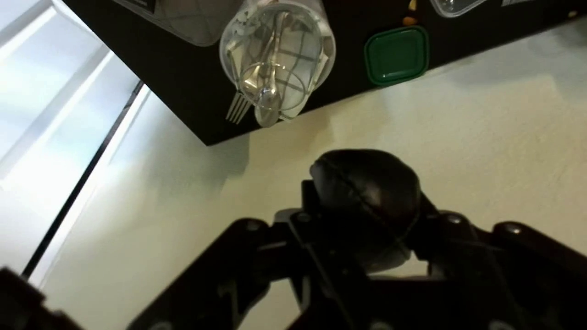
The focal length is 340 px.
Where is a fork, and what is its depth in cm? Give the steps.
Pixel: (241, 104)
Opposite edges: (232, 122), (244, 97)
Size in the image = sqrt((244 - 232)**2 + (122 - 97)**2) = 28 px
True size ~ 3.7 cm
Depth = focal length * true size / size in the image = 340 * 3.7 / 28 = 44.9 cm
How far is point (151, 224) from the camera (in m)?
0.646
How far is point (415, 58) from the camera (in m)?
0.512
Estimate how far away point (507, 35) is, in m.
0.478
